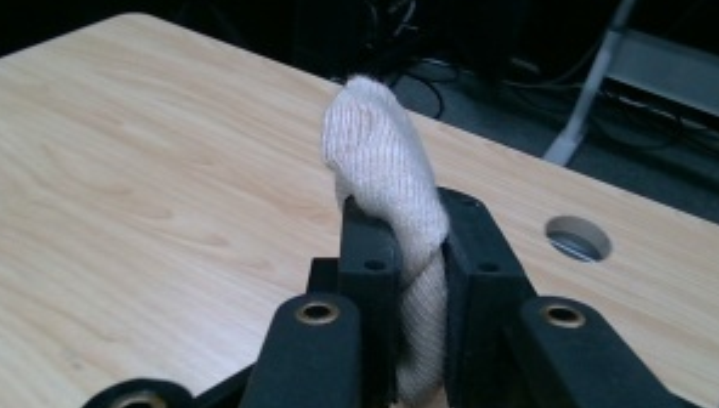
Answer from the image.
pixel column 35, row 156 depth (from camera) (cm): 40.9
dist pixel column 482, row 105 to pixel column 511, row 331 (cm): 182.0
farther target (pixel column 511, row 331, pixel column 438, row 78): pixel column 438, row 78
